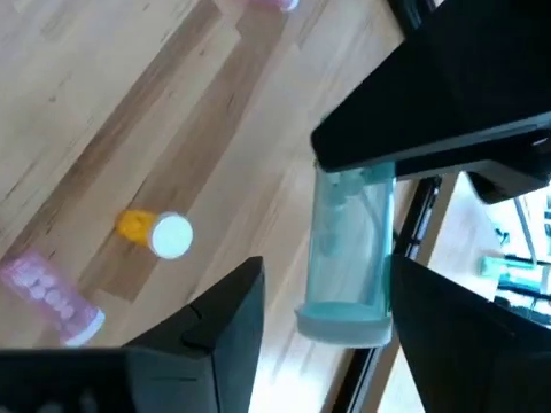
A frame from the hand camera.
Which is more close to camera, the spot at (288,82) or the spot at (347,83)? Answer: the spot at (288,82)
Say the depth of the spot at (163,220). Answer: 0.222 m
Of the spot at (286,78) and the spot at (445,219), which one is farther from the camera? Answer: the spot at (286,78)
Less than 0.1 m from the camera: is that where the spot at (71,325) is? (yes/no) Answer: no
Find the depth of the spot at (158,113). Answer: 0.277 m
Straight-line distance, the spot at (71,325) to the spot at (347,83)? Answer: 0.355 m
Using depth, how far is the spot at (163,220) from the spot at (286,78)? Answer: 0.206 m
